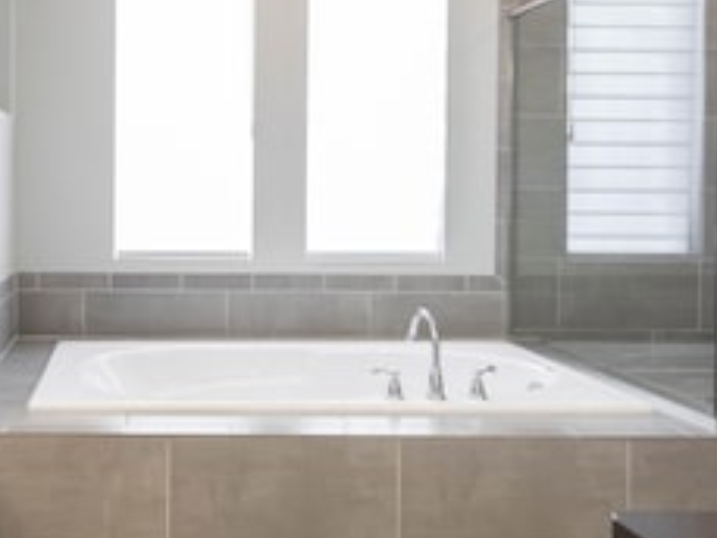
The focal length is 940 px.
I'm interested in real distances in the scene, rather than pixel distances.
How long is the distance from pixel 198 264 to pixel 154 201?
0.30 m

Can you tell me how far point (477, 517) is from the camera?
8.25 feet

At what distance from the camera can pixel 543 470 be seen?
254cm

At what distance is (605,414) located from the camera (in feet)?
9.23

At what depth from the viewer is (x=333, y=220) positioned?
3.75 m

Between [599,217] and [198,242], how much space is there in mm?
1456

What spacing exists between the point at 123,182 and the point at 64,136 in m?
0.30

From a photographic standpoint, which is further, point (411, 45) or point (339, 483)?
point (411, 45)

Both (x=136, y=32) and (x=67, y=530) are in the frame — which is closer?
(x=67, y=530)

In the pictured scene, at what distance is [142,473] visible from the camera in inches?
91.1

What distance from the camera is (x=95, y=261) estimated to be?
354 centimetres

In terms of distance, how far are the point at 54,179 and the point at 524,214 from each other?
71.7 inches

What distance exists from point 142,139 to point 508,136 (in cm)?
143

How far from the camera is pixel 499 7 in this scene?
381cm

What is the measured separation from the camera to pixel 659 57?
3320mm

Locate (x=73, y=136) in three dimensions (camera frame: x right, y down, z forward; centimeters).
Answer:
(-110, -51, 348)

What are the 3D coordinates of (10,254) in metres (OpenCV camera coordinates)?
(-1.32, -0.05, 3.41)

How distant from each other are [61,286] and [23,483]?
1.39 meters

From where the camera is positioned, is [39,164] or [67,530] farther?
[39,164]

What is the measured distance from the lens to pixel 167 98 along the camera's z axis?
3.55 meters

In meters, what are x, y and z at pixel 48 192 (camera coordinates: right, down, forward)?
(-1.20, -0.29, 3.48)
